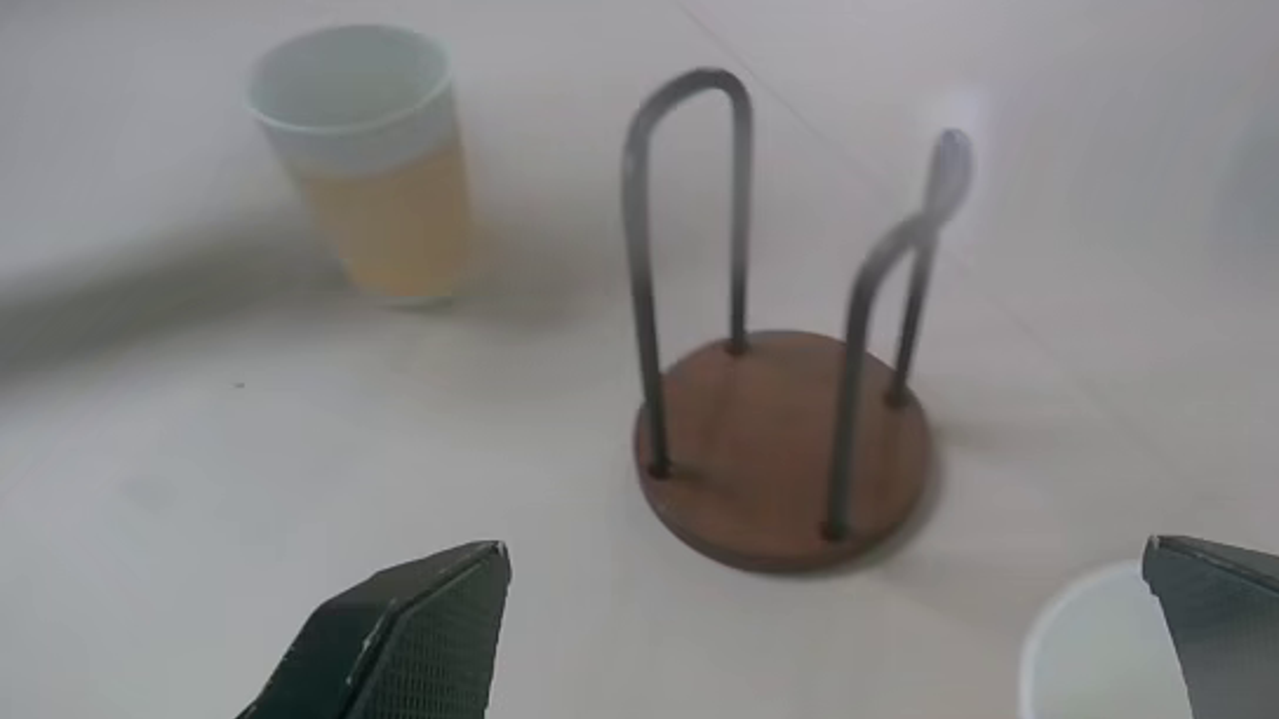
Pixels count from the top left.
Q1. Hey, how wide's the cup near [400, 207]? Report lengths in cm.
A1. about 6.0 cm

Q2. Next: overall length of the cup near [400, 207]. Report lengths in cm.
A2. about 10.1 cm

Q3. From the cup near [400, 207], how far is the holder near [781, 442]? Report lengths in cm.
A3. about 16.8 cm

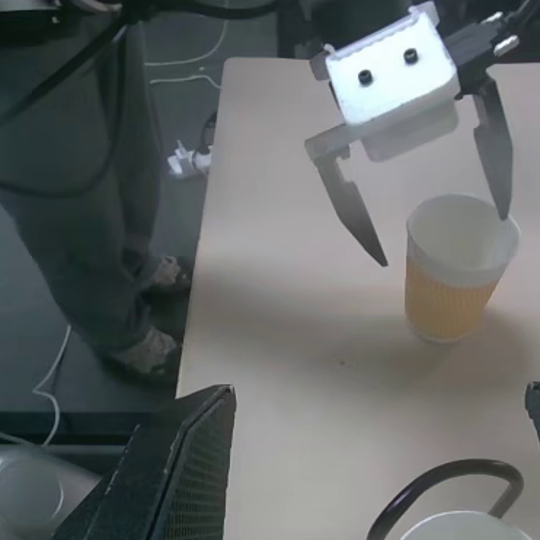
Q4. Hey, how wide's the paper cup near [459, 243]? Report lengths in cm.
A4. about 6.2 cm

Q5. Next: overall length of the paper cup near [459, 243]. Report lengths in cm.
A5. about 9.9 cm

